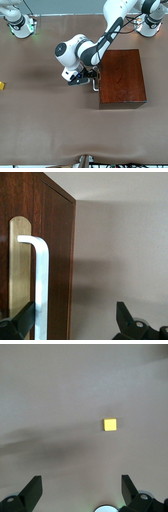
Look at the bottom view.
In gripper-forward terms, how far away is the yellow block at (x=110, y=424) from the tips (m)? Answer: 0.428 meters
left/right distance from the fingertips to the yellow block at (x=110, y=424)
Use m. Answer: 0.098 meters right
